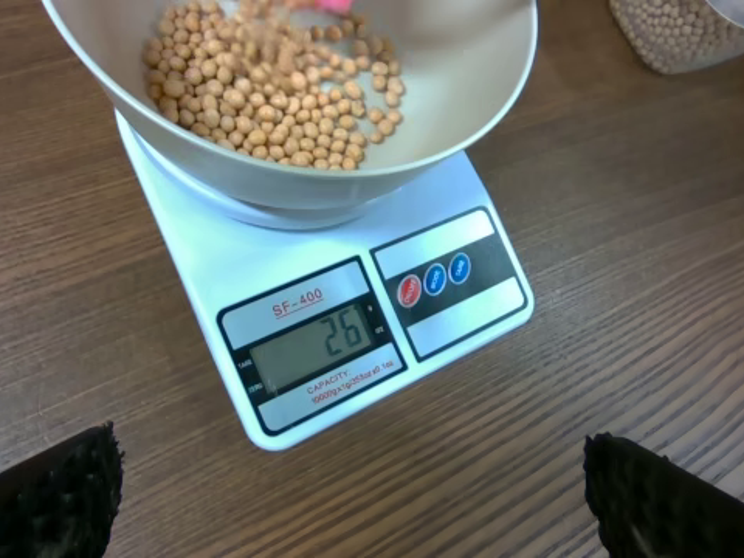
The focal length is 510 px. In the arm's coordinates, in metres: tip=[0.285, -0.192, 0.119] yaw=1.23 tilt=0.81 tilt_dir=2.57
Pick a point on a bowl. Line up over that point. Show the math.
Bowl: pixel (465, 41)
Where the gripper would land: (292, 452)
Offset right in the picture ≈ 0.058 m
Offset up in the picture ≈ 0.168 m
Picture right, in the arm's axes = (cos(yaw), sin(yaw)) = (cos(1.23), sin(1.23)) = (0.334, 0.942)
Picture up, in the arm's axes = (-sin(yaw), cos(yaw)) = (-0.942, 0.334)
Move = offset right × picture right + offset up × picture up = 0.058 × (0.334, 0.942) + 0.168 × (-0.942, 0.334) = (-0.139, 0.111) m
New position = tip + move = (0.285, -0.192) + (-0.139, 0.111) = (0.146, -0.081) m
Length of the move = √((-0.139)² + 0.111²) = 0.178 m
Already lined up (within 0.02 m)? 0.178 ≥ 0.02, so no
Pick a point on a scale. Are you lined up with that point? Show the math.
Scale: pixel (344, 299)
Where the gripper would land: (292, 452)
Offset right in the picture ≈ 0.018 m
Offset up in the picture ≈ 0.064 m
Picture right, in the arm's axes = (cos(yaw), sin(yaw)) = (cos(1.23), sin(1.23)) = (0.334, 0.942)
Picture up, in the arm's axes = (-sin(yaw), cos(yaw)) = (-0.942, 0.334)
Move = offset right × picture right + offset up × picture up = 0.018 × (0.334, 0.942) + 0.064 × (-0.942, 0.334) = (-0.054, 0.038) m
New position = tip + move = (0.285, -0.192) + (-0.054, 0.038) = (0.231, -0.154) m
Length of the move = √((-0.054)² + 0.038²) = 0.066 m
Lined up (within 0.02 m)? 0.066 ≥ 0.02, so no
